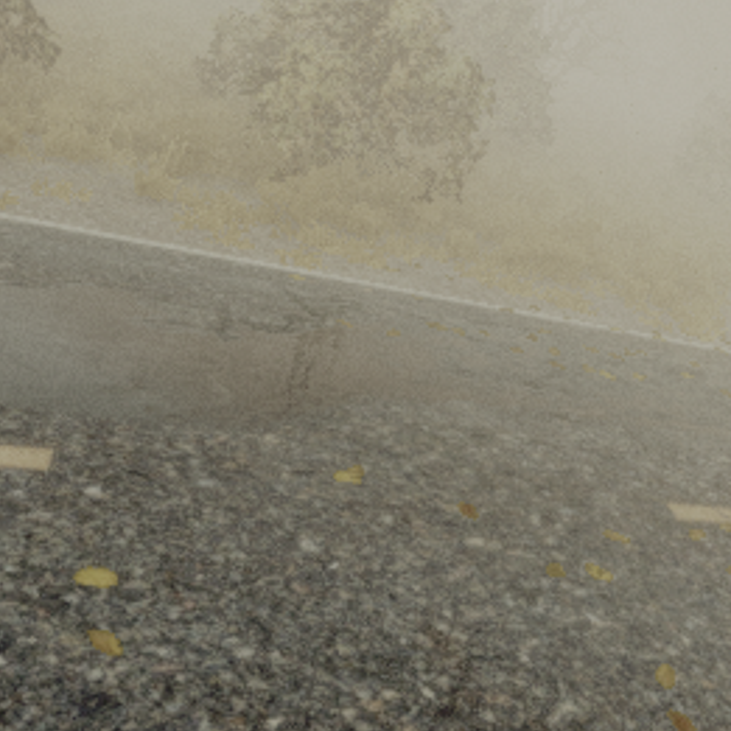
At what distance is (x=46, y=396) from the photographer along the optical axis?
503 cm

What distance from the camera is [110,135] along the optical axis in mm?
11054

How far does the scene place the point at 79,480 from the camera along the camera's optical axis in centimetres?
443

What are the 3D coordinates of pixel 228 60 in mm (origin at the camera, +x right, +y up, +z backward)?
(-1995, 4706, -13934)

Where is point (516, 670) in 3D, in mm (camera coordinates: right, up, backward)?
(673, -1281, -3907)

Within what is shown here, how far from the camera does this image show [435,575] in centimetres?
437

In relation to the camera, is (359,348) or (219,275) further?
(219,275)

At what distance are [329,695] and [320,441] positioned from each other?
6.12ft

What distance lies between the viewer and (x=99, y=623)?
368 cm

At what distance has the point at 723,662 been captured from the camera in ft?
13.9

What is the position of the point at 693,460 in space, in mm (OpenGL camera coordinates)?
(2391, -689, -6267)

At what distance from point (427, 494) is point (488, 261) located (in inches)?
233

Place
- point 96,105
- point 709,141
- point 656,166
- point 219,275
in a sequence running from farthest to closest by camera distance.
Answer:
point 656,166
point 709,141
point 96,105
point 219,275

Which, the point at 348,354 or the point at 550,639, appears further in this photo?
the point at 348,354

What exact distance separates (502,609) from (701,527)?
5.95 feet

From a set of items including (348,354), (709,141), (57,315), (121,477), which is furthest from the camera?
(709,141)

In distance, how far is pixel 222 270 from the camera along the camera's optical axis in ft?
25.0

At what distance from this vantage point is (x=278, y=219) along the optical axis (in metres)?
9.99

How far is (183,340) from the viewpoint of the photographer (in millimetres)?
6062

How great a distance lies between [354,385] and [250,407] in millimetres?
856

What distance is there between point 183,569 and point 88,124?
861cm

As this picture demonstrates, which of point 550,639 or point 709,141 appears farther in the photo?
point 709,141

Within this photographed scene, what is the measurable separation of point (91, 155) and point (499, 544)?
7377mm
